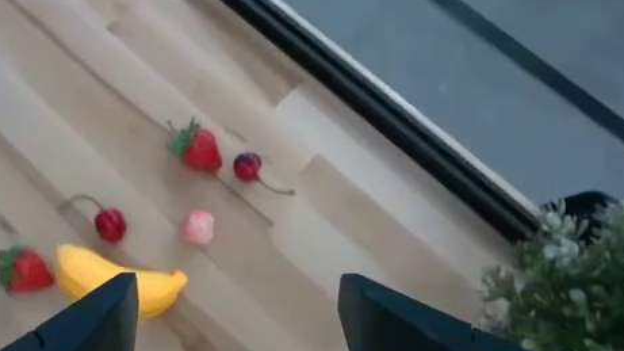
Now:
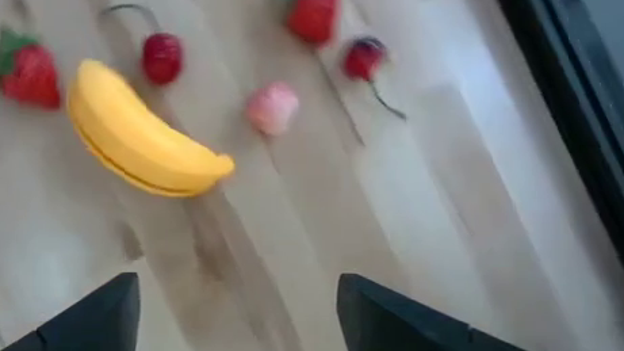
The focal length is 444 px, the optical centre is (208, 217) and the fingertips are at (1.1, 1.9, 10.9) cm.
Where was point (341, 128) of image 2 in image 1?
[252, 218]
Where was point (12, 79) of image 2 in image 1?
[17, 281]
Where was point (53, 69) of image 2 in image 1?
[41, 262]
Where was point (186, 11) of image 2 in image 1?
[117, 184]
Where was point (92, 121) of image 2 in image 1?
[75, 285]
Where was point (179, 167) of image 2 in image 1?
[149, 295]
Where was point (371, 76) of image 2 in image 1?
[259, 176]
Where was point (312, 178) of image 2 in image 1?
[245, 262]
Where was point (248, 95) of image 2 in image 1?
[178, 224]
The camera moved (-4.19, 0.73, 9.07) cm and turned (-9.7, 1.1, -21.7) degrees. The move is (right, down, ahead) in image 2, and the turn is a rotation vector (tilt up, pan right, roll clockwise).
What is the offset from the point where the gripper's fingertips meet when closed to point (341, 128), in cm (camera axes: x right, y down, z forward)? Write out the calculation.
In image 1: (252, 218)
Lens distortion: small
Corrected for the turn = (252, 218) rotated by (9.7, -1.1, 21.7) degrees = (255, 159)
Parallax in x = 255 - 341 = -86 px
Pixels from centre = 255 - 208 = 47 px
Depth = (focal length · move right - pixels from centre · move ahead) / parallax = (444 · (-4.19) - 47 · 9.07) / (-86) = (-1860.36 - 426.29) / (-86) = -2286.65 / (-86) = 26.6 cm
Right of the camera = (x - centre x) · depth / focal length = (341 - 208) · 26.6 / 444 = 8.0 cm
Down from the camera = (y - centre y) · depth / focal length = (128 - 217) · 26.6 / 444 = -5.3 cm
Offset = (right, down, depth) - fingertips = (8.0, -5.3, 26.6) - (1.1, 1.9, 10.9) = (6.9, -7.2, 15.7) cm
Between the fingers? no
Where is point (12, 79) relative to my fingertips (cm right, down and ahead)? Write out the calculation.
In image 1: (17, 281)
Lens distortion: small
Corrected for the turn = (17, 281) rotated by (9.7, -1.1, 21.7) degrees = (10, 130)
Parallax in y = 130 - 79 = 51 px
Pixels from centre = 130 - 217 = -87 px
Depth = (focal length · move down - pixels from centre · move ahead) / parallax = (444 · 0.73 - (-87) · 9.07) / 51 = (324.12 - (-789.09)) / 51 = 1113.21 / 51 = 21.8 cm
Right of the camera = (x - centre x) · depth / focal length = (12 - 208) · 21.8 / 444 = -9.6 cm
Down from the camera = (y - centre y) · depth / focal length = (79 - 217) · 21.8 / 444 = -6.8 cm
Offset = (right, down, depth) - fingertips = (-9.6, -6.8, 21.8) - (1.1, 1.9, 10.9) = (-10.7, -8.7, 10.9) cm
Between the fingers? no
